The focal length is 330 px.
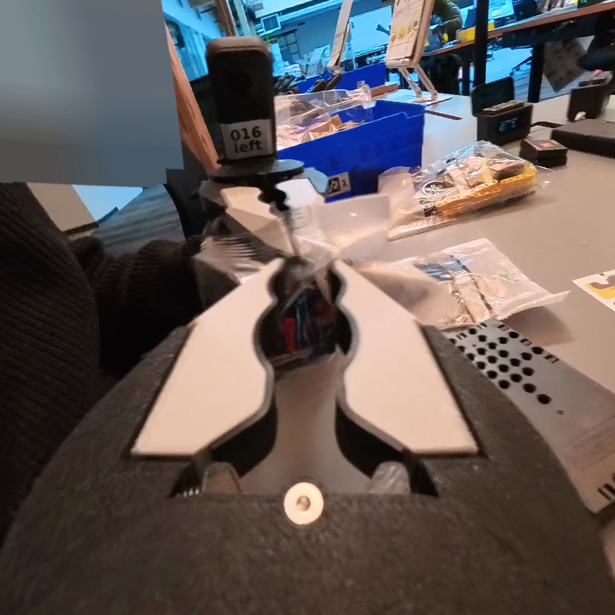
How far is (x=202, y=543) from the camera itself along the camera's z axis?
4.9cm

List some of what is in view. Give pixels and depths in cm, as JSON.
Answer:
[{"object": "blue bin", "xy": [367, 148], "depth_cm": 46.7}, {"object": "bag", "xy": [305, 321], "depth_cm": 14.8}, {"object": "perforated plate", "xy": [538, 404], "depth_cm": 16.5}]

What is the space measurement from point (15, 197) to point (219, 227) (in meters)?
0.150

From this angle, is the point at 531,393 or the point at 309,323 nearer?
the point at 309,323

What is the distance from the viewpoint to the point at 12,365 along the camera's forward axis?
0.714 feet

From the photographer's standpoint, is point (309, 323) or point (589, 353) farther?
point (589, 353)

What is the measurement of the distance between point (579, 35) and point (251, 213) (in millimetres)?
2747

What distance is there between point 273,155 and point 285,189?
0.086 metres

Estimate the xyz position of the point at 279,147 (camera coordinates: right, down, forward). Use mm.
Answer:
(-52, -293, 588)

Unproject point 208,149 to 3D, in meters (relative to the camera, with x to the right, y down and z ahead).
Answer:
(-0.558, -0.892, 1.826)

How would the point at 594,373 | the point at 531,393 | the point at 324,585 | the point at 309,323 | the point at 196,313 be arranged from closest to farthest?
1. the point at 324,585
2. the point at 309,323
3. the point at 531,393
4. the point at 594,373
5. the point at 196,313

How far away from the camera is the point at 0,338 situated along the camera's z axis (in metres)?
0.218

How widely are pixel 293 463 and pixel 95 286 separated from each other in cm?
28.1

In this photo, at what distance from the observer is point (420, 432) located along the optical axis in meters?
0.068

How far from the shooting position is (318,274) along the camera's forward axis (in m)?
0.142

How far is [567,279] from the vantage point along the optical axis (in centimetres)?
26.0

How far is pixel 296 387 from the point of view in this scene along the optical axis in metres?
0.247

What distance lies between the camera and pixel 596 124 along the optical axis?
448mm
